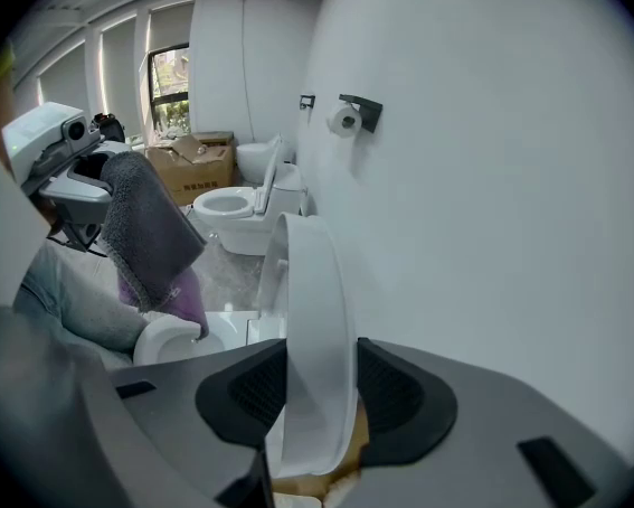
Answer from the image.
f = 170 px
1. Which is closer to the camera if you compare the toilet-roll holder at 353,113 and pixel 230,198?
The closer one is the toilet-roll holder at 353,113.
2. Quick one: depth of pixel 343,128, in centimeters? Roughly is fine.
I'd say 48 centimeters.
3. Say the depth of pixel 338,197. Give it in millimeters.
Its depth is about 762 millimeters.
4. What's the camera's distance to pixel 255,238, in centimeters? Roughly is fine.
It's about 120 centimeters away.
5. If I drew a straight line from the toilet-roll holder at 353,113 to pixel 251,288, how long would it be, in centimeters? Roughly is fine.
111 centimeters or so.
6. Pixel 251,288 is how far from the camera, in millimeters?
About 1113 millimeters.
